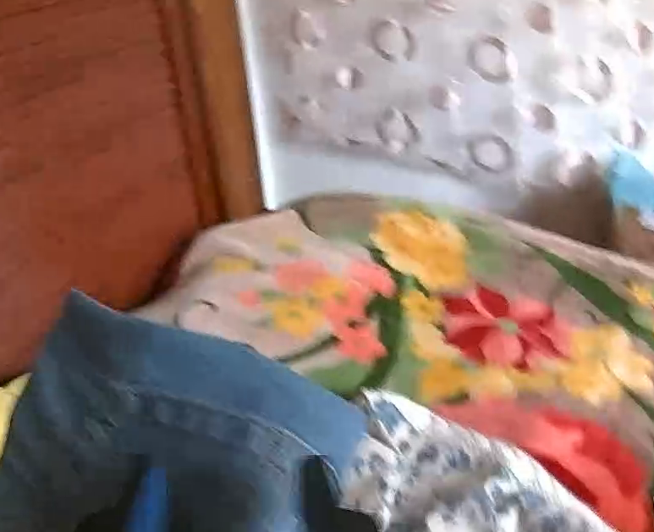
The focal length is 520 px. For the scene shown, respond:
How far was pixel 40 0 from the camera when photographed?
652 mm

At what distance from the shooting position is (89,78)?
789mm

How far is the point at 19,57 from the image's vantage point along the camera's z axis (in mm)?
647

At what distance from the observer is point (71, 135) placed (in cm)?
78.2

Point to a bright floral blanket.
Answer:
(573, 340)

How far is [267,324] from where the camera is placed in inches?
23.00

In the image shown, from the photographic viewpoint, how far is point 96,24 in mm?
769

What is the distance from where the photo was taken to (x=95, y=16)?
2.501 feet

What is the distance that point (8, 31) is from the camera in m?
0.617
